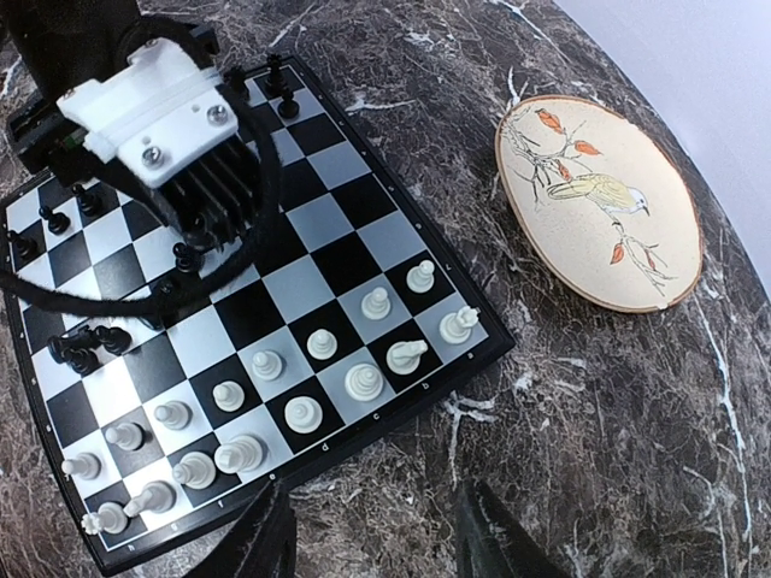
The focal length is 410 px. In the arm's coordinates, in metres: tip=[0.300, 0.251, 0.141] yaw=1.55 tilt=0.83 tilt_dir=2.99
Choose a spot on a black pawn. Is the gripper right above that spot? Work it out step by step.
Black pawn: at (57, 219)
Spot straight below the gripper: (345, 469)
Gap right in the image ≈ -0.203 m
Gap up in the image ≈ 0.139 m
Image right, in the arm's axes = (cos(yaw), sin(yaw)) = (cos(1.55), sin(1.55)) = (0.021, 1.000)
Image up, in the arm's axes = (-sin(yaw), cos(yaw)) = (-1.000, 0.021)
Move = gap right × image right + gap up × image up = -0.203 × (0.021, 1.000) + 0.139 × (-1.000, 0.021) = (-0.143, -0.200) m
New position = tip + move = (0.300, 0.251) + (-0.143, -0.200) = (0.157, 0.051) m
Length of the move = √((-0.143)² + (-0.200)²) = 0.246 m
Lined up (within 0.02 m)? 0.246 ≥ 0.02, so no
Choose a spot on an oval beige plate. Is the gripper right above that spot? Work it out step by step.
Oval beige plate: at (604, 207)
Spot straight below the gripper: (345, 469)
Gap right in the image ≈ 0.196 m
Gap up in the image ≈ 0.178 m
Image right, in the arm's axes = (cos(yaw), sin(yaw)) = (cos(1.55), sin(1.55)) = (0.021, 1.000)
Image up, in the arm's axes = (-sin(yaw), cos(yaw)) = (-1.000, 0.021)
Move = gap right × image right + gap up × image up = 0.196 × (0.021, 1.000) + 0.178 × (-1.000, 0.021) = (-0.174, 0.200) m
New position = tip + move = (0.300, 0.251) + (-0.174, 0.200) = (0.126, 0.451) m
Length of the move = √((-0.174)² + 0.200²) = 0.265 m
Lined up (within 0.02 m)? 0.265 ≥ 0.02, so no
